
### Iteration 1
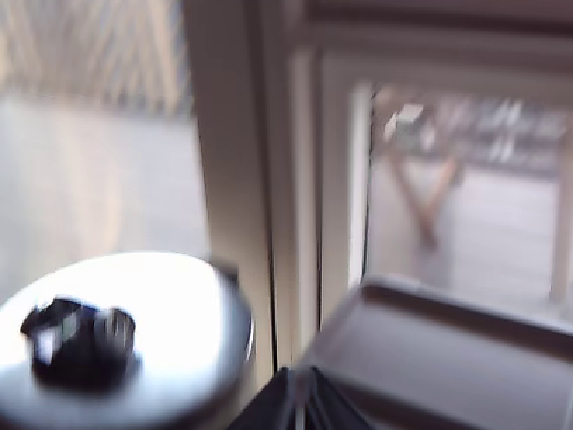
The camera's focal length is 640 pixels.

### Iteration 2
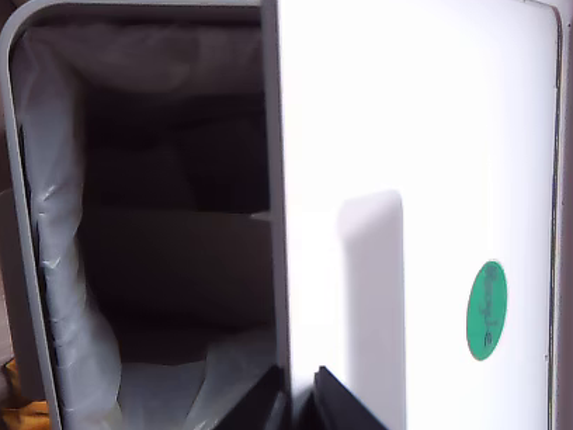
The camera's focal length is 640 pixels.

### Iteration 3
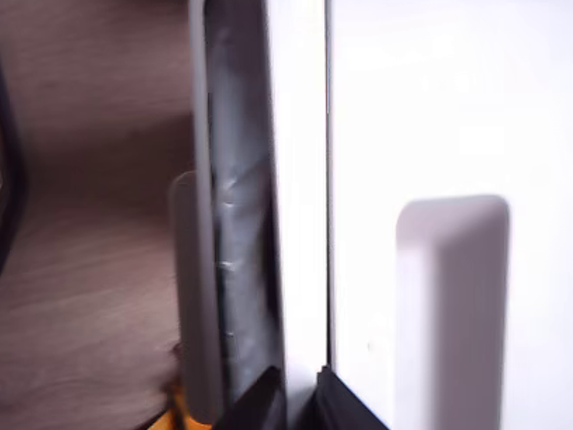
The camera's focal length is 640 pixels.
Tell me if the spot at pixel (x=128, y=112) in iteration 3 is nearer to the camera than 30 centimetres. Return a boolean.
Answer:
False
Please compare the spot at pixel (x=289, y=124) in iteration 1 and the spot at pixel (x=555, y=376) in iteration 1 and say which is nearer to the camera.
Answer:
The spot at pixel (x=555, y=376) in iteration 1
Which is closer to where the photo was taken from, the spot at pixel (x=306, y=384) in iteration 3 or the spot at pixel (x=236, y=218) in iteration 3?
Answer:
The spot at pixel (x=306, y=384) in iteration 3
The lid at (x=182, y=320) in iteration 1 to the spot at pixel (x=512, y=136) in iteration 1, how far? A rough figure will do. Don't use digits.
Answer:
Forty-five centimetres
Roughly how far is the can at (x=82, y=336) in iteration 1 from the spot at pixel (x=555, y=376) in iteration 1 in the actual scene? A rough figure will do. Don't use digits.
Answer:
Forty-six centimetres
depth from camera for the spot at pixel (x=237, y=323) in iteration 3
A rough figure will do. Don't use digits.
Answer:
Twenty-two centimetres
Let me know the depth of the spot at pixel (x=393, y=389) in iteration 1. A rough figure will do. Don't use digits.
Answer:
Fifty-nine centimetres
